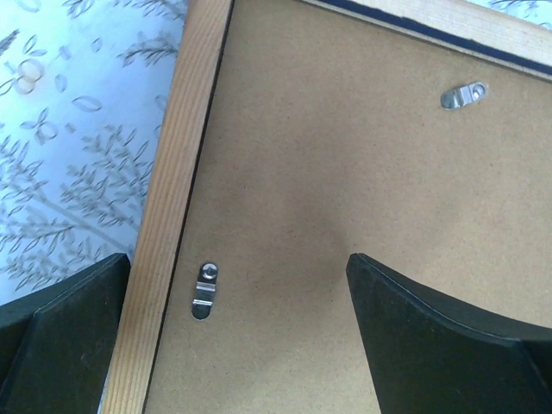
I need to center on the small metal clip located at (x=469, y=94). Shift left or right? right
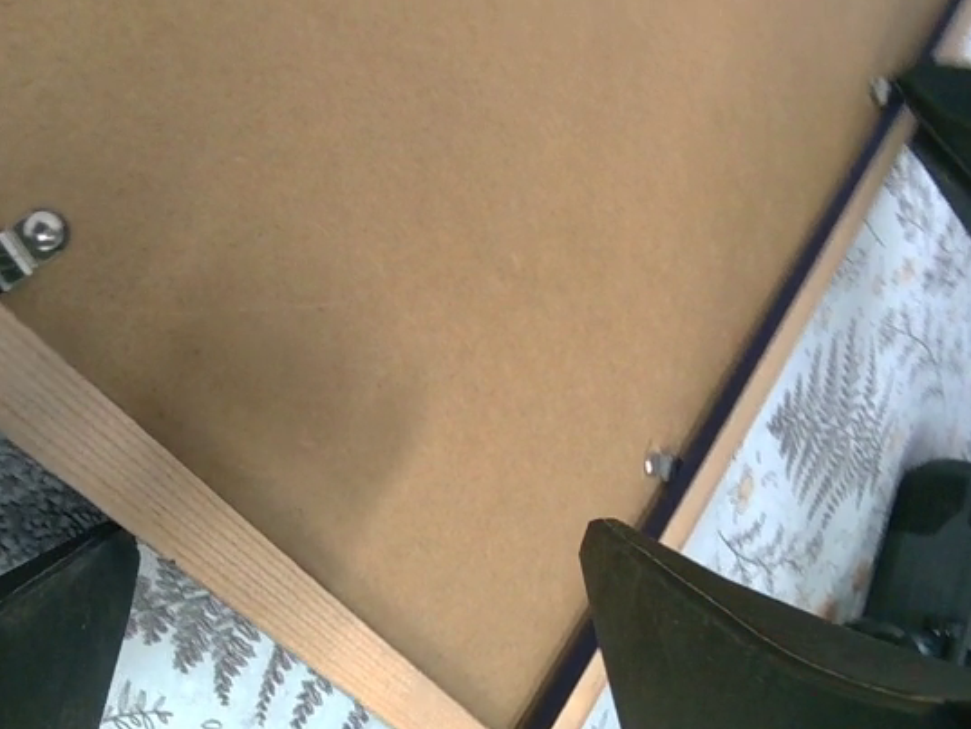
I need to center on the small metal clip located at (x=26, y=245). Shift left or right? left
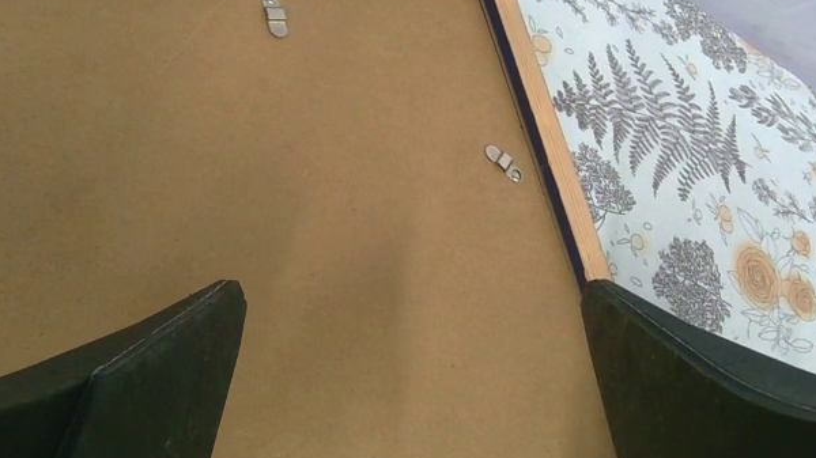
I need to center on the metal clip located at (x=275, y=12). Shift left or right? left
